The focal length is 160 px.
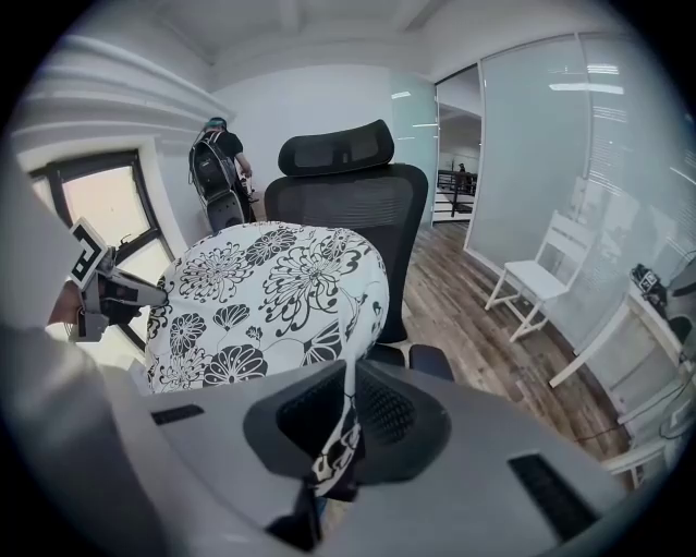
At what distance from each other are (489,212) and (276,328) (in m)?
2.156

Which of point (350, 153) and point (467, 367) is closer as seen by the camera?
point (350, 153)

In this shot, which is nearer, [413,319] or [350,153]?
[350,153]

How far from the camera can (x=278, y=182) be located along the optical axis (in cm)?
49.6

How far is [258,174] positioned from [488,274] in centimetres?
299.4

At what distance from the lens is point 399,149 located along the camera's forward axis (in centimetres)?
187.5

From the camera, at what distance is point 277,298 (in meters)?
0.166

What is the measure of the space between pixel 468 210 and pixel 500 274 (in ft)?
7.622

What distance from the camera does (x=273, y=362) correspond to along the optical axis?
13.7 cm

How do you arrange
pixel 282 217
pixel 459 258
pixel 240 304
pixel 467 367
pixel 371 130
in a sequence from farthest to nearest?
pixel 459 258
pixel 467 367
pixel 282 217
pixel 371 130
pixel 240 304

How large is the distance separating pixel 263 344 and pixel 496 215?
2.119m

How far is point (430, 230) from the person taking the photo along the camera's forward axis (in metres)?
2.464

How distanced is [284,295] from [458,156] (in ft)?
12.537

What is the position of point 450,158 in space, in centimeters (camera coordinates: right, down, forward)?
(188.4, -222.2, 235.6)

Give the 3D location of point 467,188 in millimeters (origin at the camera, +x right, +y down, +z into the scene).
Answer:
(2461, -1870, 2699)

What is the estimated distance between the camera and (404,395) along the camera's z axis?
62mm

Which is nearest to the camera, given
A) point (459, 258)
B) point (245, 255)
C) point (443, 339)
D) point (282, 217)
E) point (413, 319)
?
point (245, 255)

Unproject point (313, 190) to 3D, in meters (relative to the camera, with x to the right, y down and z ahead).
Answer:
(-0.108, -0.273, 0.470)

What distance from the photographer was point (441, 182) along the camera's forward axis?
2588 millimetres

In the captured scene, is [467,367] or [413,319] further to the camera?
[413,319]

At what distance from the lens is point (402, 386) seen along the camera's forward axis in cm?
6.9

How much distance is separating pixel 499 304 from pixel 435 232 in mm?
1607

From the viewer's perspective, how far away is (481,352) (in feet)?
2.690
